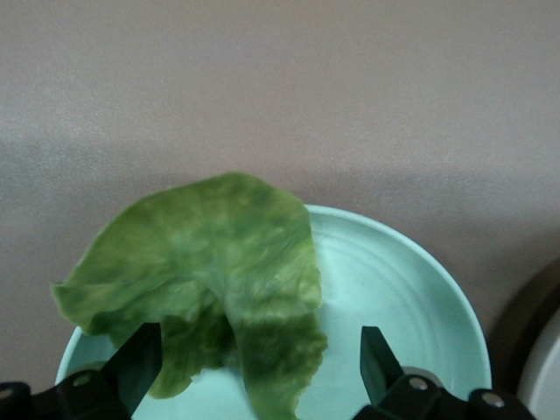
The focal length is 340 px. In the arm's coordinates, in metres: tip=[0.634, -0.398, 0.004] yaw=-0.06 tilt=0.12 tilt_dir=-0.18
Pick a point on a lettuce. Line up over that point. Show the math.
Lettuce: at (210, 280)
Going straight down, the gripper lands at: (261, 342)
Error right in the picture ~ -0.021 m
Error up in the picture ~ 0.035 m
Picture right, in the arm's axes = (cos(yaw), sin(yaw)) = (cos(-0.06), sin(-0.06)) = (0.998, -0.060)
Picture up, in the arm's axes = (-sin(yaw), cos(yaw)) = (0.060, 0.998)
Move = error right * picture right + error up * picture up = -0.021 * (0.998, -0.060) + 0.035 * (0.060, 0.998) = (-0.019, 0.036) m
Goal = tip + move = (0.634, -0.398) + (-0.019, 0.036) = (0.615, -0.362) m
Distance to move = sqrt((-0.019)**2 + 0.036**2) = 0.041 m
Lined up before moving (within 0.02 m)? 0.041 >= 0.02, so no
